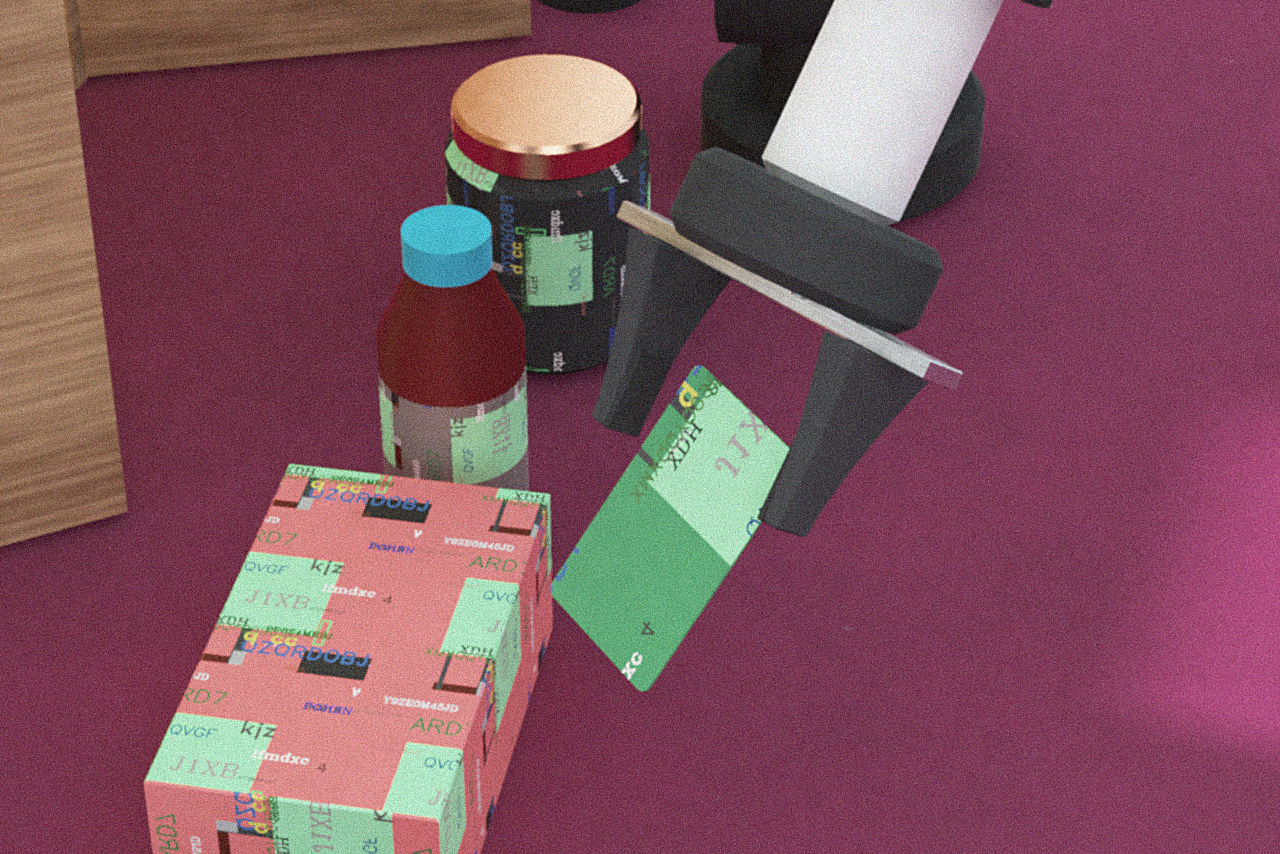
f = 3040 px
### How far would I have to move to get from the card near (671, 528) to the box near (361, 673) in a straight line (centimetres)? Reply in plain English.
Straight-line distance, the card near (671, 528) to the box near (361, 673): 11.4 centimeters.

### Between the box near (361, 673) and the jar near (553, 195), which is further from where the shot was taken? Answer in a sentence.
Comparing the jar near (553, 195) with the box near (361, 673), the object at greater depth is the jar.

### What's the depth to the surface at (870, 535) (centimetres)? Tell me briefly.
The depth of the surface at (870, 535) is 109.8 centimeters.

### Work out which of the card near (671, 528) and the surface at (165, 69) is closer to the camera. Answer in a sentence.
Comparing the card near (671, 528) with the surface at (165, 69), the nearer to the camera is the card near (671, 528).

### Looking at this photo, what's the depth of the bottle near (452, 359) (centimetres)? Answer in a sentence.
The range from the camera to the bottle near (452, 359) is 101.5 centimeters.

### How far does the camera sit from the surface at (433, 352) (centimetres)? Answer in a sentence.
The image puts the surface at (433, 352) at a depth of 101.4 centimeters.

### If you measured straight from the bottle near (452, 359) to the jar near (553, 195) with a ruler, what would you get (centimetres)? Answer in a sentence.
In the real scene, the bottle near (452, 359) and the jar near (553, 195) are separated by 12.9 centimeters, point to point.

